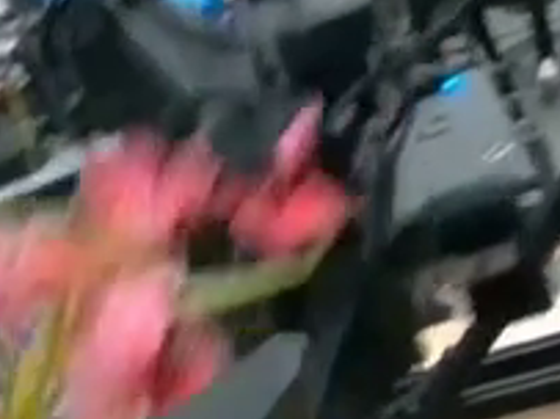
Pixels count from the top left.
Length of the straight line joining the point at (266, 199) and the point at (489, 252)? Measure in cm. Reply in plain English.
They're about 9.3 cm apart.
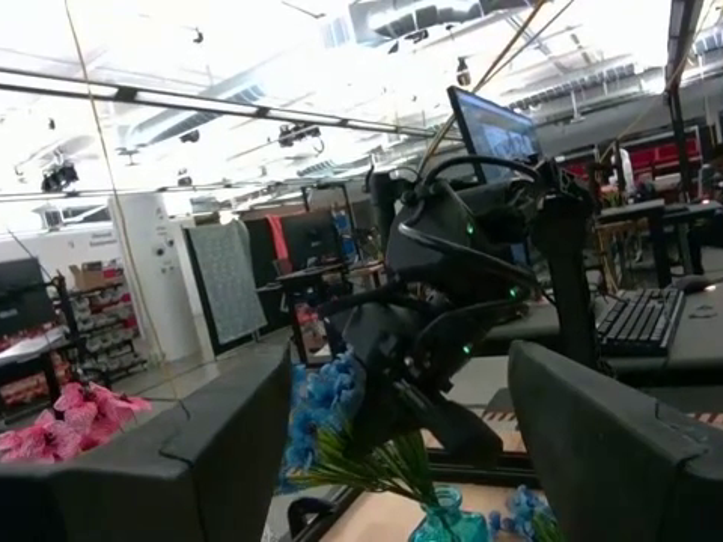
Length of the straight line joining the point at (229, 53) and the point at (9, 374)? Measure in cm. Reply in plain English.
They're about 284.4 cm apart.
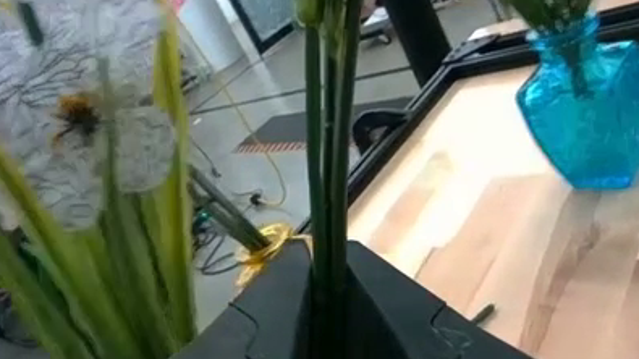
Length of the straight line joining the point at (211, 26) and the point at (638, 354)? Measure in cm. Reply in plain English.
They're about 585.3 cm apart.
